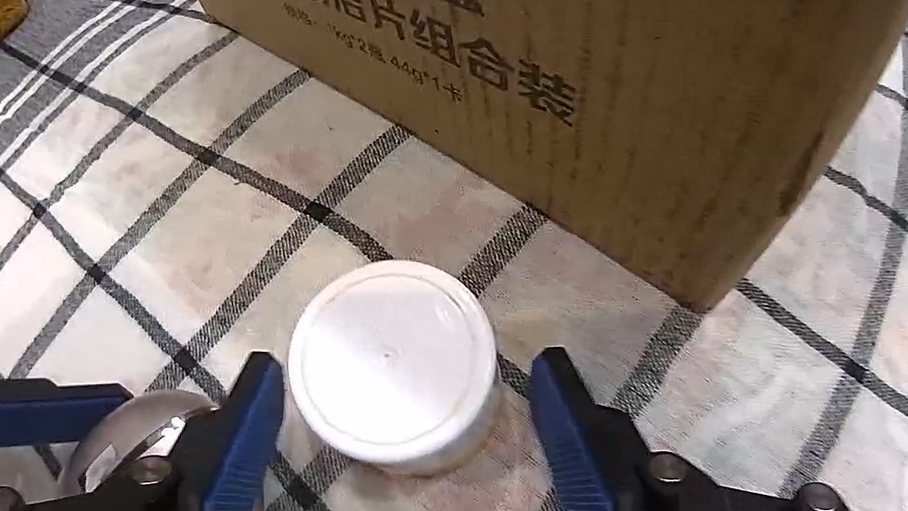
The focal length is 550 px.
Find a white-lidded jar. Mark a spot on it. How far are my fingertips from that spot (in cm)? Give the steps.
Where the fingertips would meet: at (409, 372), depth ≈ 12.9 cm
White-lidded jar: at (393, 378), depth ≈ 9.6 cm
Ahead = object depth - fingertip depth = 9.6 - 12.9 = -3.3 cm
Right of the fingertips ≈ -0.3 cm
Down from the fingertips ≈ -0.8 cm
Distance = sqrt(ahead^2 + right^2 + down^2) = sqrt((-3.3)^2 + (-0.3)^2 + (-0.8)^2) = 3.4 cm
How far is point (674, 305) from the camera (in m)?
0.131
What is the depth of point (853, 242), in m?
0.128
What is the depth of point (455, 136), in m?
0.153
